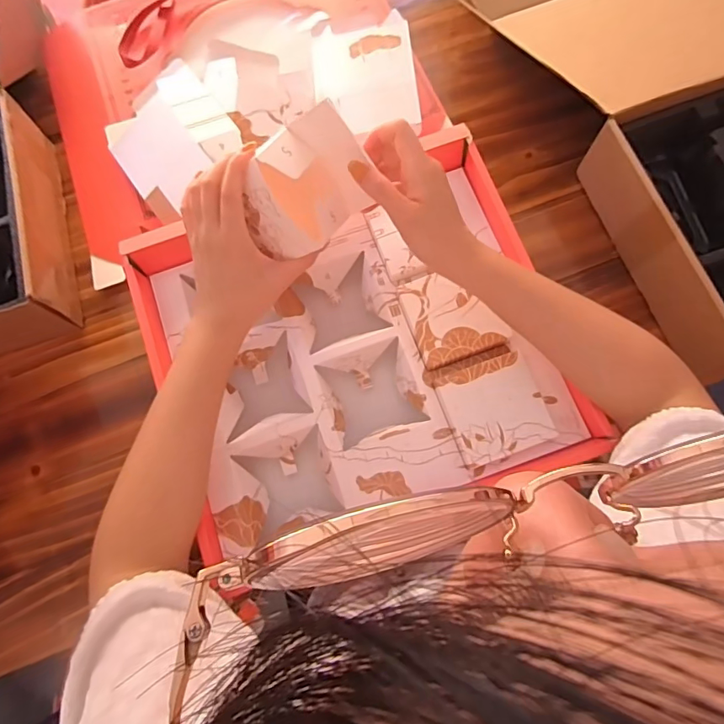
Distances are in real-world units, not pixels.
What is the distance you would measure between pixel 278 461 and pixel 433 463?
0.154 m

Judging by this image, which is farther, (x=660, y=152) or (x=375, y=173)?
(x=660, y=152)

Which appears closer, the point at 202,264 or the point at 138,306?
the point at 202,264

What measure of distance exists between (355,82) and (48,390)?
478 mm

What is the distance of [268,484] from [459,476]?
0.613 feet

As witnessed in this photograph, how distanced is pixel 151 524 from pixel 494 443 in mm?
292

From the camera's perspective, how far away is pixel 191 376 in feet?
1.297

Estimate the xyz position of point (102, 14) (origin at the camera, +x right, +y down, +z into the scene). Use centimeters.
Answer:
(-35.0, -46.8, 64.2)

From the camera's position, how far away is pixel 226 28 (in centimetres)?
61.9

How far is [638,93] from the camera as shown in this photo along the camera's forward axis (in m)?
0.480

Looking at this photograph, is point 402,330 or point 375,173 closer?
point 375,173

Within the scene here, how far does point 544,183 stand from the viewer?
549mm

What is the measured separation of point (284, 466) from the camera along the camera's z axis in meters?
0.472

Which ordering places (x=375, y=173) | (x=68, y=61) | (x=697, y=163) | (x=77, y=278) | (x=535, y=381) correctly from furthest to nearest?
(x=68, y=61)
(x=77, y=278)
(x=697, y=163)
(x=535, y=381)
(x=375, y=173)

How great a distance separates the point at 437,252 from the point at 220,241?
17.1cm

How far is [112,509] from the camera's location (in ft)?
1.220

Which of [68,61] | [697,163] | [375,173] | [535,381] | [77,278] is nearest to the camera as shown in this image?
[375,173]

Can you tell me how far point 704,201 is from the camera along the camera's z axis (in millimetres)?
487

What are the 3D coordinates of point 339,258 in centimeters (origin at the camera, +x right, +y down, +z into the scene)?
(-2.3, -10.8, 49.9)

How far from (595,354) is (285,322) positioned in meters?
0.281

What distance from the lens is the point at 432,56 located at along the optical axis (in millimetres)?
605

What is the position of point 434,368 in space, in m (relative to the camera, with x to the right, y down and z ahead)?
(0.069, 0.006, 0.450)

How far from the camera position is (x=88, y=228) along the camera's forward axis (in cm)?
56.7
